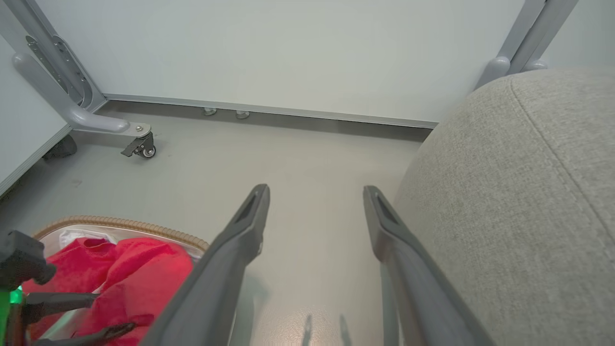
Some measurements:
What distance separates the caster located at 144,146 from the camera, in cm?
55.8 centimetres.

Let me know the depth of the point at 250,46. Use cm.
48.0 centimetres.

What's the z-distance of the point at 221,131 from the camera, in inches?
25.6 inches.

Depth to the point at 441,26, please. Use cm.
39.8 centimetres.

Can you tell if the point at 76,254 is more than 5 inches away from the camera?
Yes.

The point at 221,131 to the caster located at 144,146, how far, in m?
0.186 metres.

